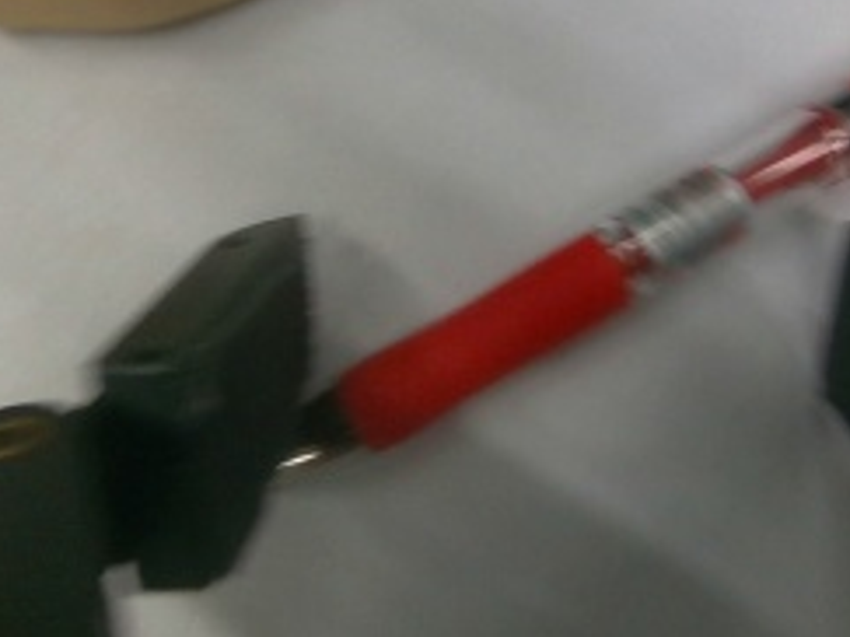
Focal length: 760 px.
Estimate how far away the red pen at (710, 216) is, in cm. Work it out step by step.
True span ≈ 1.1 cm
Edges: (688, 176), (726, 243)
Span in the image = sqrt((726 - 688)^2 + (243 - 176)^2) = 77 px
Distance = focal length * true span / span in the image = 760 * 1.1 / 77 = 10.9 cm
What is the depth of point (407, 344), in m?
0.10
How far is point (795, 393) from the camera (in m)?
0.11
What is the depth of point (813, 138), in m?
0.11
